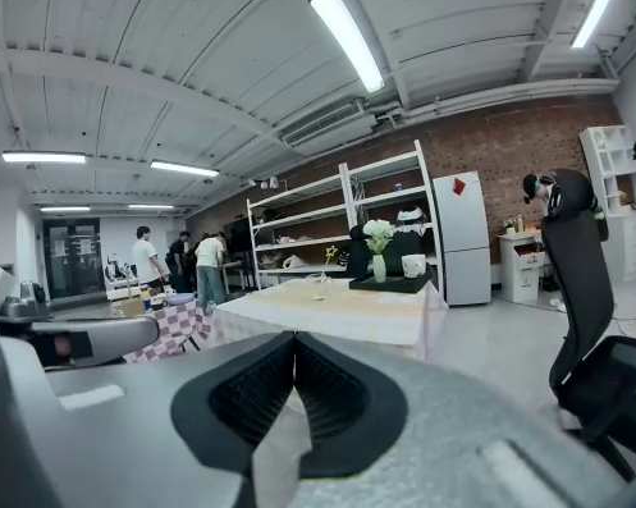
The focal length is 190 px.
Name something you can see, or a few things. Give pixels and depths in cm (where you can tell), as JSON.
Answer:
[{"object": "yellow star", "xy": [330, 254]}, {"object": "cup", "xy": [320, 287], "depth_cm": 75.8}]

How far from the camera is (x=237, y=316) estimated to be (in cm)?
69.5

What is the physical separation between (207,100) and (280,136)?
4.299ft

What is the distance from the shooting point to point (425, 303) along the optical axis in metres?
0.62

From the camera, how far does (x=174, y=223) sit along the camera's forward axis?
5.18m

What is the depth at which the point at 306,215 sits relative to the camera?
290.1cm

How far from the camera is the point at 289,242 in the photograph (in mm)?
3146

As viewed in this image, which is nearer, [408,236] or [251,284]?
[408,236]

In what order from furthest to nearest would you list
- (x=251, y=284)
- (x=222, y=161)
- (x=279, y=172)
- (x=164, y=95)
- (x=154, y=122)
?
(x=251, y=284), (x=279, y=172), (x=222, y=161), (x=154, y=122), (x=164, y=95)

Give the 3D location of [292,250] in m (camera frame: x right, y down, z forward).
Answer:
(-0.496, -0.072, 3.721)

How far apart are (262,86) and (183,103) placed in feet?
3.05

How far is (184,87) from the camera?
1358 mm

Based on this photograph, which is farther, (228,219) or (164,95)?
(228,219)

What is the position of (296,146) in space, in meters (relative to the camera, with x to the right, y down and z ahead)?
(-0.328, -1.730, 2.816)

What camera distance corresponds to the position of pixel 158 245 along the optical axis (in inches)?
188.86

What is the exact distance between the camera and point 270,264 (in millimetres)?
3326

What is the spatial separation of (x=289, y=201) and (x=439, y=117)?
2851 mm

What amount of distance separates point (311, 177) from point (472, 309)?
321.2 cm
